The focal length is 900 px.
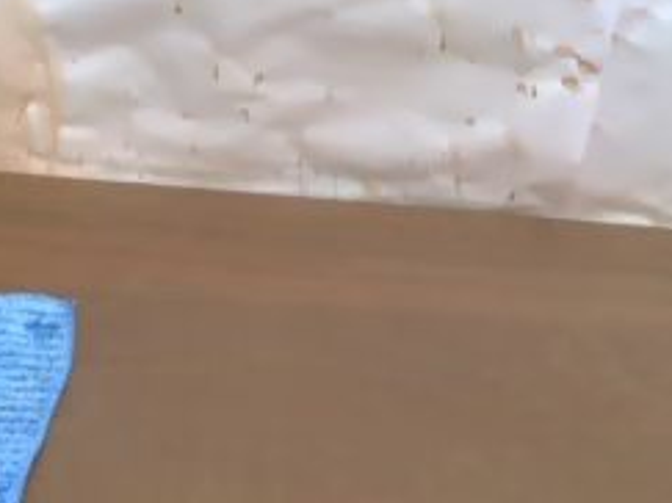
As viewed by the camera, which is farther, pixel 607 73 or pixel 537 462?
pixel 607 73

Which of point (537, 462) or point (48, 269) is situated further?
point (48, 269)

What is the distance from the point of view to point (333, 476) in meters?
0.372

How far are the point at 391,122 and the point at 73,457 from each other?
1.122 ft

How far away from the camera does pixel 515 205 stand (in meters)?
0.654

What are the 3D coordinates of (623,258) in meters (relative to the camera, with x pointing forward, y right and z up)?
(0.610, 0.190, -0.005)

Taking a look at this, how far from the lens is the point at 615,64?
620 mm

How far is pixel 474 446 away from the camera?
0.405m

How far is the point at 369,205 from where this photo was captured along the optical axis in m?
0.628

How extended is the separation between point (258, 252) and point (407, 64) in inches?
6.51

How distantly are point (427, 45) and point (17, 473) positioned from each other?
1.264 ft

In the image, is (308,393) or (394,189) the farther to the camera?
(394,189)

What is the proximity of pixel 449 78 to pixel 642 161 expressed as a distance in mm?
156

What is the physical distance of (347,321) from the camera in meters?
0.484

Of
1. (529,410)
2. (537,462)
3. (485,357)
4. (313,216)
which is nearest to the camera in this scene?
(537,462)

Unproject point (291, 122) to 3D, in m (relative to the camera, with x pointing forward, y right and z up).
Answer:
(0.608, -0.031, 0.086)

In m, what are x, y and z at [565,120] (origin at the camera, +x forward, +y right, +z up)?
(0.631, 0.156, 0.089)

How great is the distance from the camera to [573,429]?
16.82 inches

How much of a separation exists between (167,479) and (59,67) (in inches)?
12.70

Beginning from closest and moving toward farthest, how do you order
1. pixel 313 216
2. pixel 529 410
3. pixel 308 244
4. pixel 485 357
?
pixel 529 410
pixel 485 357
pixel 308 244
pixel 313 216

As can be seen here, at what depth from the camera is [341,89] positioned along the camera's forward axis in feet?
1.978

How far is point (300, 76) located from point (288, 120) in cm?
3.1

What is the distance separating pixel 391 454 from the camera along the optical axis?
0.392 meters
